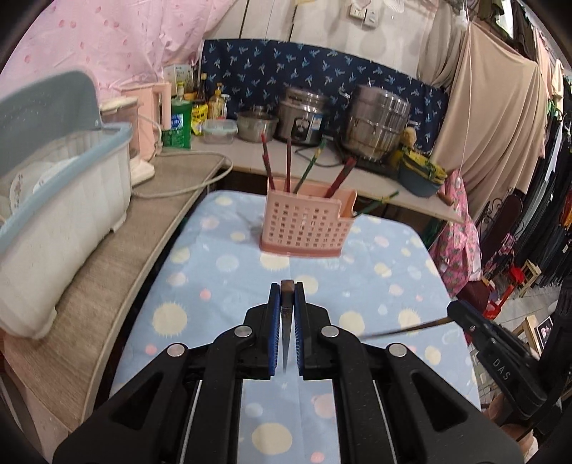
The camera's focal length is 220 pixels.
Question: Moving the light blue planet-print cloth at (384, 282) away from the photo's centre by pulling: which side is the puller on, left or right?
Answer: right

Question: For someone being photographed and looking back at this camera, is the light blue planet-print cloth at (384, 282) on their left or right?
Answer: left

